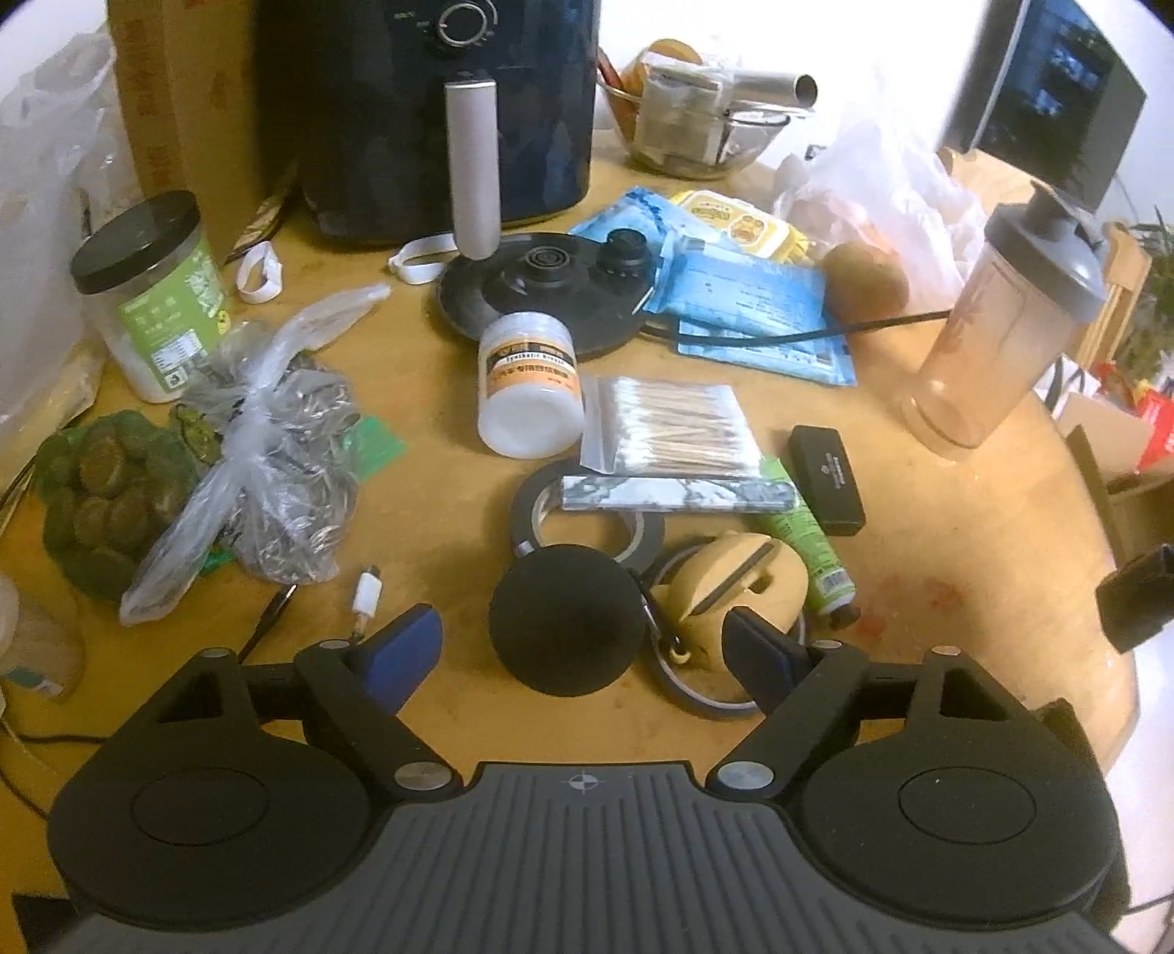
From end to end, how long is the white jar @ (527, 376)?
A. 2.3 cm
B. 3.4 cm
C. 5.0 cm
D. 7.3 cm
D
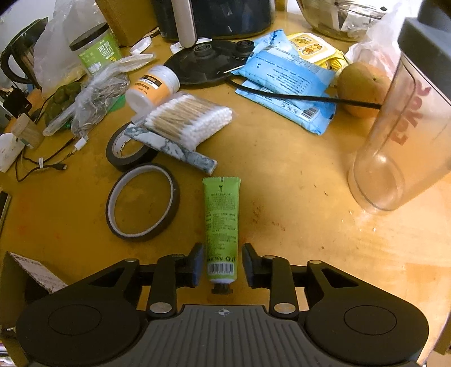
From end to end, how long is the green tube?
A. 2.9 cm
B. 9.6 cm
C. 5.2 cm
B
